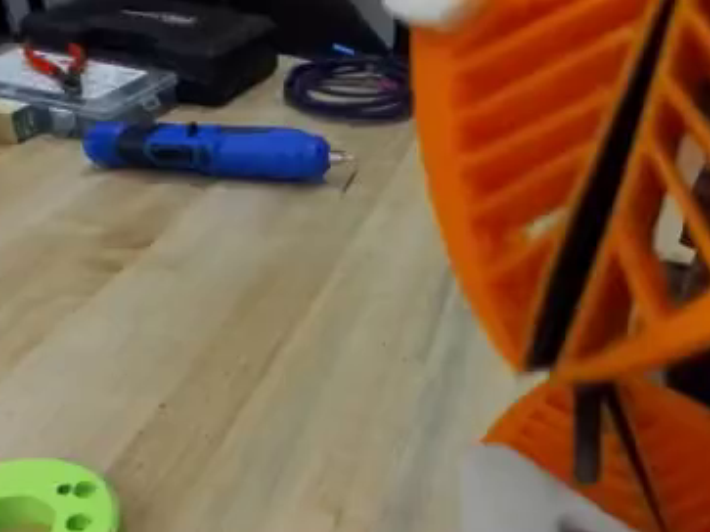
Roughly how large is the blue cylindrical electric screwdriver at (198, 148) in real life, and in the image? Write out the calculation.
Actual size ~ 21.0 cm
Endpoints: (82, 141), (334, 158)
Size in the image = sqrt((334 - 82)**2 + (158 - 141)**2) = 253 px
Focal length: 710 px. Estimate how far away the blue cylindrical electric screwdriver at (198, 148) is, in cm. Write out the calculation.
Distance from the camera = focal length * actual size / size in the image = 710 * 21.0 / 253 = 58.9 cm
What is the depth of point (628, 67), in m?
0.116
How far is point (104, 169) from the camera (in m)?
0.621
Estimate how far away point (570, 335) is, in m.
0.121
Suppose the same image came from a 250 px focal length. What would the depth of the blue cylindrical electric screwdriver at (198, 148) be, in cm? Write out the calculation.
Distance from the camera = focal length * actual size / size in the image = 250 * 21.0 / 253 = 20.8 cm
